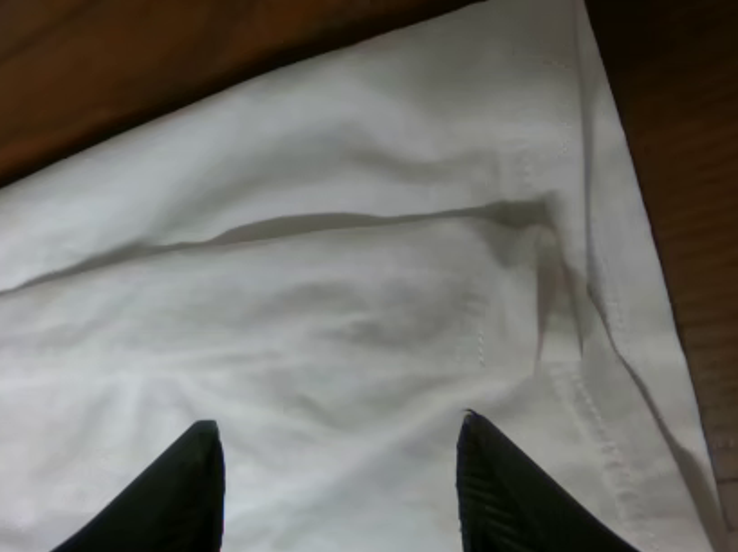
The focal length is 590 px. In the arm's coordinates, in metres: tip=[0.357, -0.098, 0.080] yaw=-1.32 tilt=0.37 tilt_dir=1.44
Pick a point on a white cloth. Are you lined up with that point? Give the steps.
White cloth: at (334, 262)
Where the gripper would land: (437, 285)
Gap right in the image ≈ -0.033 m
Gap up in the image ≈ 0.003 m
Image right, in the arm's axes = (cos(yaw), sin(yaw)) = (cos(-1.32), sin(-1.32)) = (0.248, -0.969)
Image up, in the arm's axes = (-sin(yaw), cos(yaw)) = (0.969, 0.248)
Move = gap right * image right + gap up * image up = -0.033 * (0.248, -0.969) + 0.003 * (0.969, 0.248) = (-0.005, 0.033) m
Target = tip + move = (0.357, -0.098) + (-0.005, 0.033) = (0.352, -0.065) m
Distance to move = sqrt((-0.005)^2 + 0.033^2) = 0.033 m
Lined up (within 0.02 m)? 0.033 >= 0.02, so no
